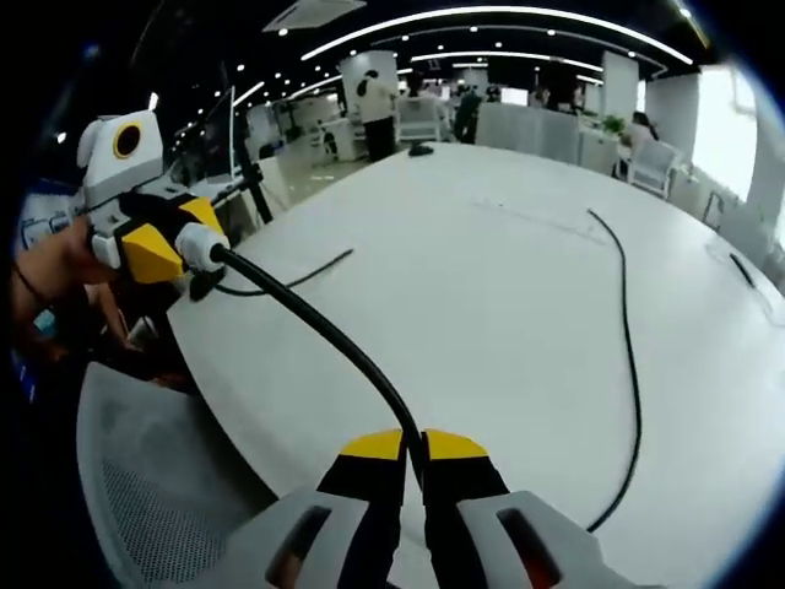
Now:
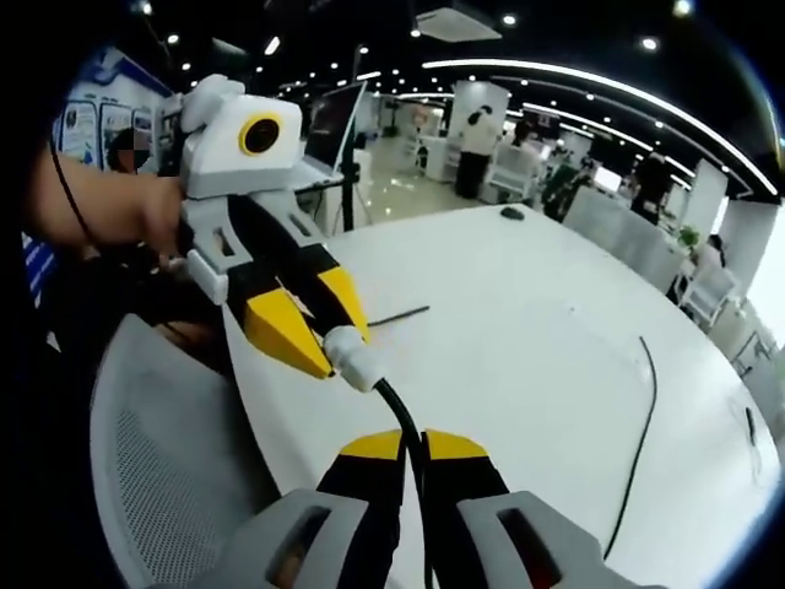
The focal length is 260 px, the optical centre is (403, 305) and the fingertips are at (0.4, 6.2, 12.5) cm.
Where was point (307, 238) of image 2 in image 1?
[175, 193]
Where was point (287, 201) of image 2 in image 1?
[163, 181]
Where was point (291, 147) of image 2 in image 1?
[154, 141]
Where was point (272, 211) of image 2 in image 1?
[151, 191]
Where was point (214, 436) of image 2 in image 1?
[194, 451]
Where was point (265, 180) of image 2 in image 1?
[142, 173]
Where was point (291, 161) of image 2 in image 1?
[159, 153]
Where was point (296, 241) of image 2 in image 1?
[165, 198]
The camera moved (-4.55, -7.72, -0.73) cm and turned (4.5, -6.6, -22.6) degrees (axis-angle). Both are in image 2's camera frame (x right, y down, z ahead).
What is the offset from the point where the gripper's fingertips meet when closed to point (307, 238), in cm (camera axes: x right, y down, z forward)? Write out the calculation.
In image 1: (175, 193)
Lens distortion: too large to triangulate
Estimated depth ≈ 14.7 cm
Right of the camera ≈ -5.9 cm
Down from the camera ≈ -4.0 cm
Offset = (right, down, depth) - fingertips = (-5.9, -4.0, 14.7) - (0.4, 6.2, 12.5) = (-6.3, -10.2, 2.2) cm
Between the fingers? no
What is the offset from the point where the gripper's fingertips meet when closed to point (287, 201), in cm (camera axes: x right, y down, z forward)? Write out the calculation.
In image 1: (163, 181)
Lens distortion: too large to triangulate
Estimated depth ≈ 15.7 cm
Right of the camera ≈ -8.0 cm
Down from the camera ≈ -7.1 cm
Offset = (right, down, depth) - fingertips = (-8.0, -7.1, 15.7) - (0.4, 6.2, 12.5) = (-8.4, -13.3, 3.2) cm
Between the fingers? no
